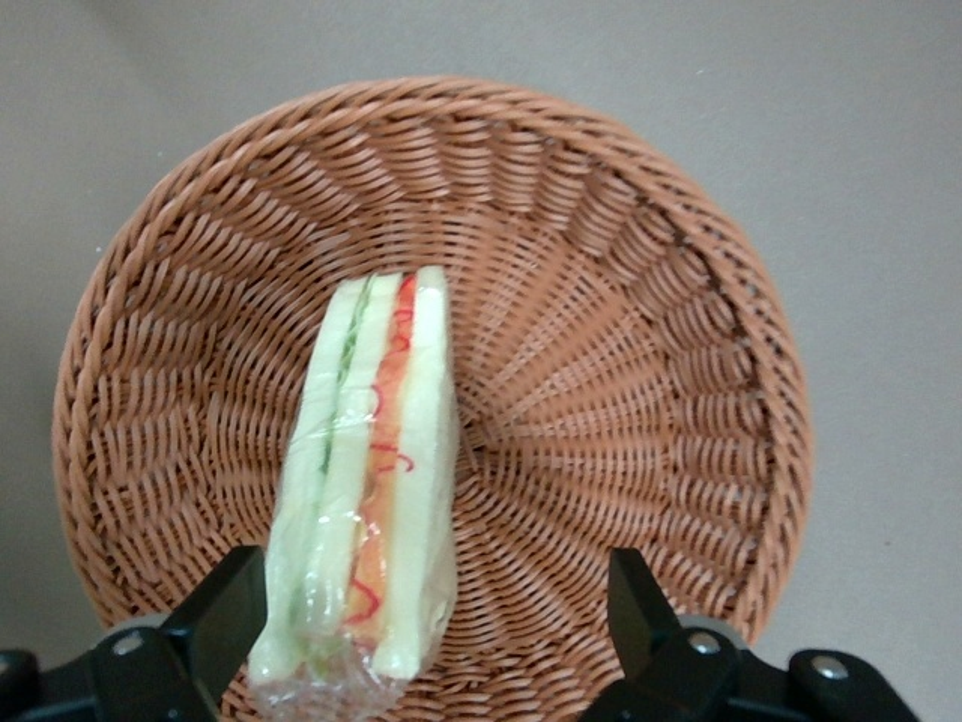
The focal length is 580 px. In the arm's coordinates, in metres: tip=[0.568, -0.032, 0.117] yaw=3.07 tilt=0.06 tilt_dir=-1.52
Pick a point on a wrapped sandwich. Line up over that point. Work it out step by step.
Wrapped sandwich: pixel (376, 482)
Spot straight below the gripper: (447, 524)
Error right in the image ≈ -0.021 m
Error up in the image ≈ 0.016 m
Image right, in the arm's axes = (cos(yaw), sin(yaw)) = (cos(3.07), sin(3.07)) = (-0.997, 0.072)
Image up, in the arm's axes = (-sin(yaw), cos(yaw)) = (-0.072, -0.997)
Move = error right × image right + error up × image up = -0.021 × (-0.997, 0.072) + 0.016 × (-0.072, -0.997) = (0.020, -0.017) m
Target = tip + move = (0.568, -0.032) + (0.020, -0.017) = (0.588, -0.049) m
Length of the move = √(0.020² + (-0.017)²) = 0.026 m
Lined up before moving (within 0.02 m)? 0.026 ≥ 0.02, so no
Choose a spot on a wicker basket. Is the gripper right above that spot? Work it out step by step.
Wicker basket: pixel (662, 393)
Spot straight below the gripper: (447, 524)
Error right in the image ≈ 0.091 m
Error up in the image ≈ 0.030 m
Image right, in the arm's axes = (cos(yaw), sin(yaw)) = (cos(3.07), sin(3.07)) = (-0.997, 0.072)
Image up, in the arm's axes = (-sin(yaw), cos(yaw)) = (-0.072, -0.997)
Move = error right × image right + error up × image up = 0.091 × (-0.997, 0.072) + 0.030 × (-0.072, -0.997) = (-0.093, -0.023) m
Target = tip + move = (0.568, -0.032) + (-0.093, -0.023) = (0.475, -0.055) m
Length of the move = √((-0.093)² + (-0.023)²) = 0.096 m
Lined up (within 0.02 m)? 0.096 ≥ 0.02, so no
